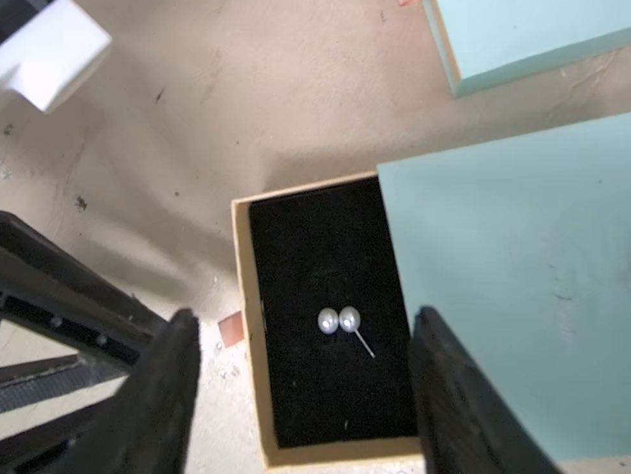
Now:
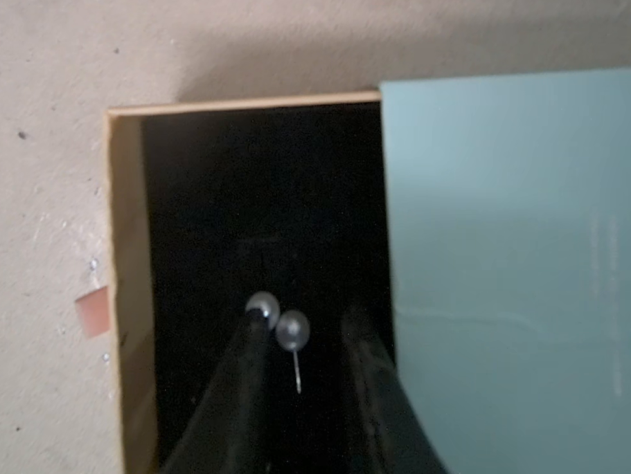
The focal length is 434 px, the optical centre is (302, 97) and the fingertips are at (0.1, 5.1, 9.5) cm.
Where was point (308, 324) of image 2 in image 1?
[358, 314]
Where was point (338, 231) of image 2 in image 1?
[369, 260]
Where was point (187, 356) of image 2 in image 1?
[287, 354]
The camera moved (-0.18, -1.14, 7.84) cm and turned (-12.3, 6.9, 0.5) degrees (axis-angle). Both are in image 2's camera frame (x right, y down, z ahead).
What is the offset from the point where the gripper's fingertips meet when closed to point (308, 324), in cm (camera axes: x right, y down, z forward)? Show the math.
Match in image 1: (358, 314)
Lens distortion: small
Without the rotation = (358, 314) rotated by (12.3, -6.9, -0.5) degrees = (304, 206)
Disparity in y = 206 − 324 = -118 px
Pixels from centre = 206 − 97 = 109 px
Depth = (focal length × move down − pixels from centre × move ahead) ÷ disparity = (434 × (-1.14) − 109 × 7.84) ÷ (-118) = (-494.76 − 854.56) ÷ (-118) = -1349.32 ÷ (-118) = 11.4 cm
Right of the camera ≈ 0.1 cm
Down from the camera ≈ 5.5 cm
From the fingertips = (right, down, depth) − fingertips = (0.1, 5.5, 11.4) − (0.1, 5.1, 9.5) = (0.0, 0.4, 1.9) cm
Would closing now pinch that exact spot? maybe
